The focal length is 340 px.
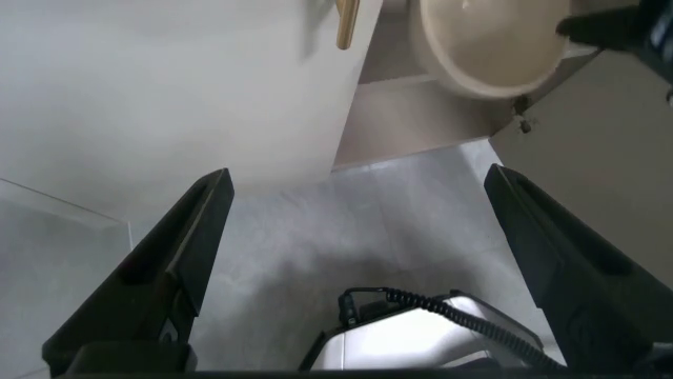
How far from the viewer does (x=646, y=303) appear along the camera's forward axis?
0.242 feet

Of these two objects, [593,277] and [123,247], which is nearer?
[593,277]

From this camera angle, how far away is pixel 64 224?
515 mm

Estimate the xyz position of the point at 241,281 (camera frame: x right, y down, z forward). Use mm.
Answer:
(-203, 189, 737)

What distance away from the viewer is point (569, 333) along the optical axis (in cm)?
8.8

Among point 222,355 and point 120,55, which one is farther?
point 222,355

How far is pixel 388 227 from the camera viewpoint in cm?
80.8

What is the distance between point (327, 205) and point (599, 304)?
73.2cm

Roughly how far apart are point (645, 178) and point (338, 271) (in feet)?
1.832

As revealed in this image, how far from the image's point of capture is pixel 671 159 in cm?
45.6

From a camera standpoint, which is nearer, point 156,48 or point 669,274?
point 156,48

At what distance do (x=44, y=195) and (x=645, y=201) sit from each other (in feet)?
2.731

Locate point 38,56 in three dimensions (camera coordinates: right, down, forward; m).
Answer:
(-0.194, -0.090, 0.222)

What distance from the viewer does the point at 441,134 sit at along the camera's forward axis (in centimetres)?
73.7

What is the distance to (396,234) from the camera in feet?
2.647

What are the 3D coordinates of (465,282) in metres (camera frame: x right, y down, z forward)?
(0.301, 0.207, 0.796)

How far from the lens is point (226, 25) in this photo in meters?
0.248

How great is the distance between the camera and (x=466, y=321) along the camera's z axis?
515mm

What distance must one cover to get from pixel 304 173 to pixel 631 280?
1.923ft

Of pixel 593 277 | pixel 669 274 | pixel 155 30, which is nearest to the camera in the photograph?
pixel 593 277

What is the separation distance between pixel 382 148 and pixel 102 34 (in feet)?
1.803

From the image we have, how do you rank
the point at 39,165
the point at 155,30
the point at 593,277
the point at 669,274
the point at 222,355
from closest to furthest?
the point at 593,277
the point at 155,30
the point at 39,165
the point at 669,274
the point at 222,355

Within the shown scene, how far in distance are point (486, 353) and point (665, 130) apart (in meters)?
0.395
